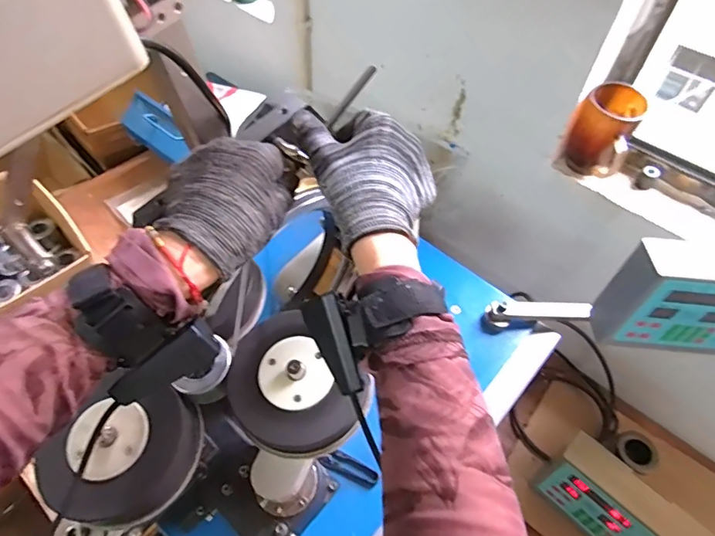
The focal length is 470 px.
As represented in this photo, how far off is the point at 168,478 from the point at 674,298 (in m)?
0.570

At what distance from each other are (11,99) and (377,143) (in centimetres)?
21.0

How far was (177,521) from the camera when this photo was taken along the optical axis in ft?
1.936

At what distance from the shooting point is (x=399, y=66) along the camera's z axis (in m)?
0.856

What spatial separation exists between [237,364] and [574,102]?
563mm

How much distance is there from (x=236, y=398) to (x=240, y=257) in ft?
0.610

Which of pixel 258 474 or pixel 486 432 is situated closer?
pixel 486 432

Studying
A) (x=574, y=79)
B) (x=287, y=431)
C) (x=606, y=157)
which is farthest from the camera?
(x=606, y=157)

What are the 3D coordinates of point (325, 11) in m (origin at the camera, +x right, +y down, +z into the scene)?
(-0.059, -0.475, 0.878)

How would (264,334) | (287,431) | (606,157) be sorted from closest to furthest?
(287,431)
(264,334)
(606,157)

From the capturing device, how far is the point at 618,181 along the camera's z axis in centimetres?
72.1

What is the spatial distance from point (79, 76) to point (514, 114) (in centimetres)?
66.3

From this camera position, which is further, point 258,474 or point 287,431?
point 258,474

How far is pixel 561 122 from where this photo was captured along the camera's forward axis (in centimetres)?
68.5

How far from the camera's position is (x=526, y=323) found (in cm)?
69.8

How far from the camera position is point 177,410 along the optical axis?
42.6cm

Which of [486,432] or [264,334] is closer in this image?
[486,432]

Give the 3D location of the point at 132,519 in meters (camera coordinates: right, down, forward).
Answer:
(-0.194, 0.217, 0.409)

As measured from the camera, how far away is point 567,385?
89.4 cm

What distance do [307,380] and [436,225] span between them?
1.960ft

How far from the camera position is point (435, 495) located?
0.238 m

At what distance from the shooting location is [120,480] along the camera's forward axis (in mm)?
401

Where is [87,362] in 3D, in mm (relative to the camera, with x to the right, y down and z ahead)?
(-157, 55, 275)
